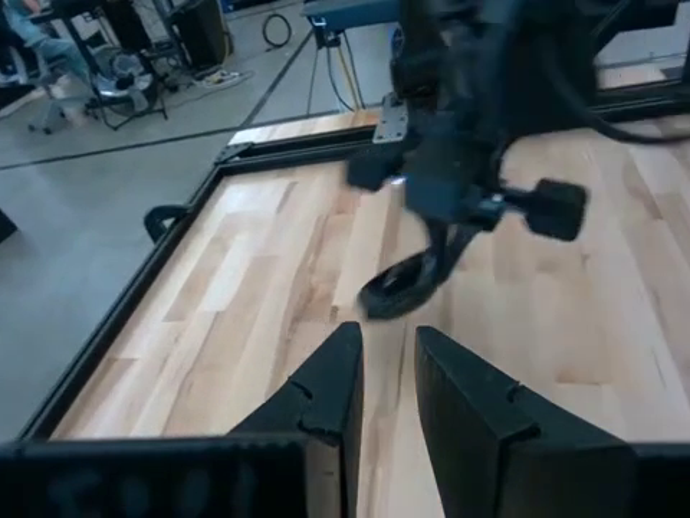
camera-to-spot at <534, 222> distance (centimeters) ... 33.8
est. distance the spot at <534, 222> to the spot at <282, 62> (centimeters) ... 435.2
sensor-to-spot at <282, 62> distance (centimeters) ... 425.4
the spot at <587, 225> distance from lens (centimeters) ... 50.9
